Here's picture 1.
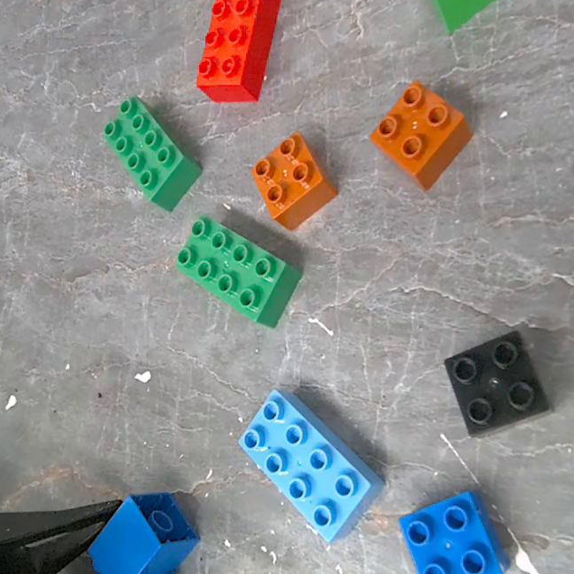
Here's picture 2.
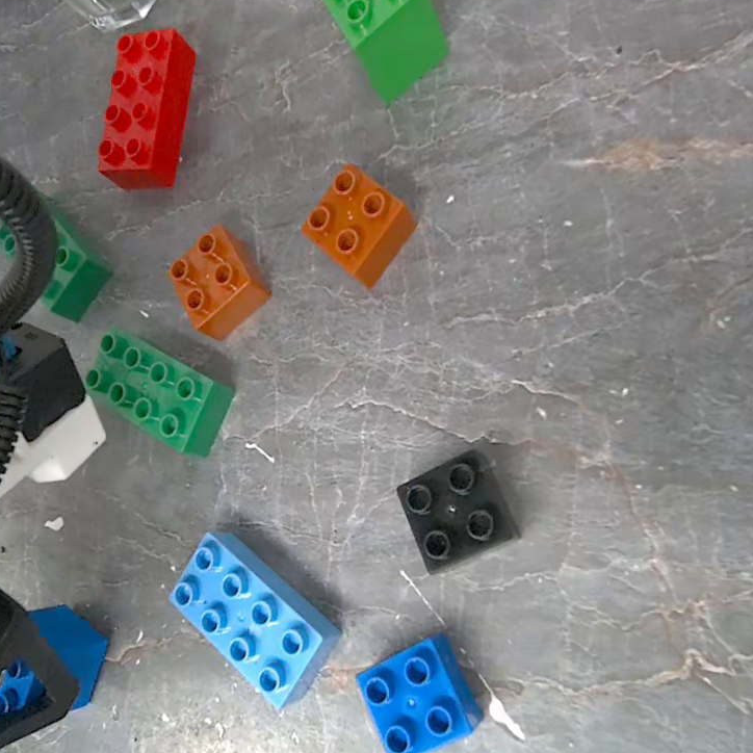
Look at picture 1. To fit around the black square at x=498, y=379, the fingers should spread 3 cm.
